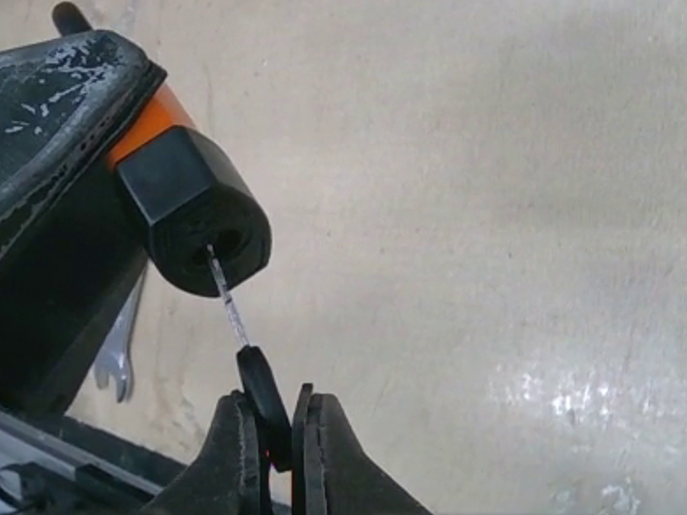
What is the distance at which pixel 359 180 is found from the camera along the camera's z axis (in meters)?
0.317

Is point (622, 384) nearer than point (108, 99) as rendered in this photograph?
No

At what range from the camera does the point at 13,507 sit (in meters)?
0.521

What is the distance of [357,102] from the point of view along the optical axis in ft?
1.020

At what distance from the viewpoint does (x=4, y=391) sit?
0.176 metres

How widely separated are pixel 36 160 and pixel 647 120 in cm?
18.6

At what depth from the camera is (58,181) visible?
0.446 ft

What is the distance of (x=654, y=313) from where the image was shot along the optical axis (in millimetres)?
248

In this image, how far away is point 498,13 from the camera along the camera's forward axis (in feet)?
0.874

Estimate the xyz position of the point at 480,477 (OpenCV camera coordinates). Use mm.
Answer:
(53, 86, 301)

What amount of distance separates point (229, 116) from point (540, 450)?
0.203 m

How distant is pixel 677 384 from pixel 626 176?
68mm

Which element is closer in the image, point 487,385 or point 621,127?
point 621,127

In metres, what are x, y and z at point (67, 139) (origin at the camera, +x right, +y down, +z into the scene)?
(-0.049, -0.021, 0.133)

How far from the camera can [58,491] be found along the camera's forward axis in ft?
1.675

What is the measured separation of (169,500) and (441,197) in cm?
22.0

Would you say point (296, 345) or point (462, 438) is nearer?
point (462, 438)

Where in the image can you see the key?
[260,398]
